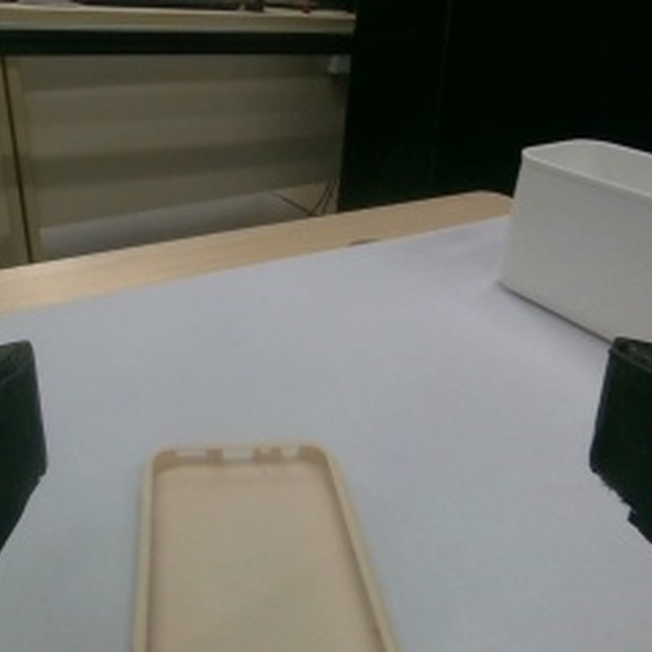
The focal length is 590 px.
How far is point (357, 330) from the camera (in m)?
0.358
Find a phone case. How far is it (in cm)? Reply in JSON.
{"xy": [259, 552], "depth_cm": 21.9}
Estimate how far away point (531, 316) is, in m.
0.387
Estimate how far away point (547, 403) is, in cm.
31.1
